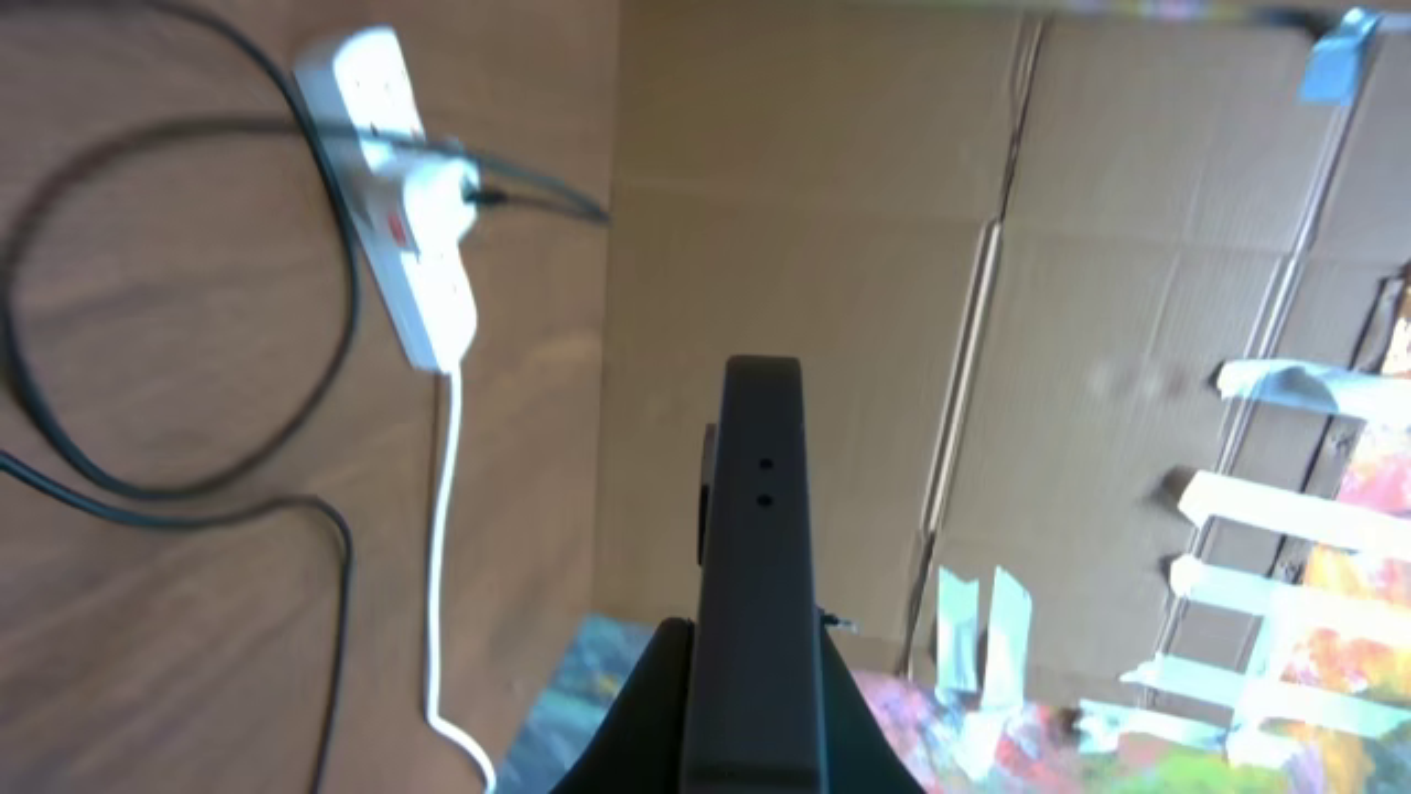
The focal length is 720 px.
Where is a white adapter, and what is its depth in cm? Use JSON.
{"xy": [404, 186], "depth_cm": 36.8}
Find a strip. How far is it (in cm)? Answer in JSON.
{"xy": [1213, 495], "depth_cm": 83.5}
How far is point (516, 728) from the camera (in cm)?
77.9
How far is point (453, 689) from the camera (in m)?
0.612
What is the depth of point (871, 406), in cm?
88.2
